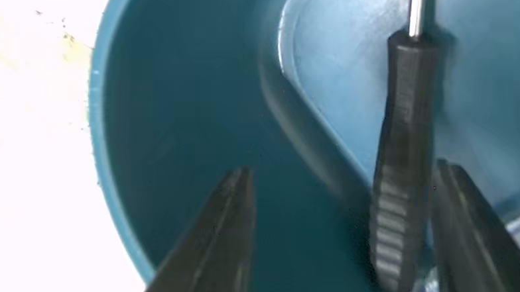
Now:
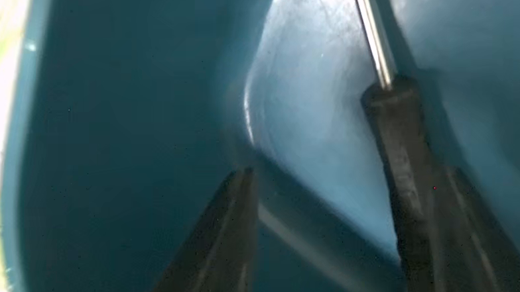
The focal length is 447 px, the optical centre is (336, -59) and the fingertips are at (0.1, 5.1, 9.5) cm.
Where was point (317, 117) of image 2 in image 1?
[341, 45]
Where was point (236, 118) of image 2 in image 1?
[271, 23]
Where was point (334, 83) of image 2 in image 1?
[366, 23]
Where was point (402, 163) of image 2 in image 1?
[405, 100]
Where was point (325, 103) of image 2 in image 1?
[353, 36]
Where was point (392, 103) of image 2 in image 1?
[414, 52]
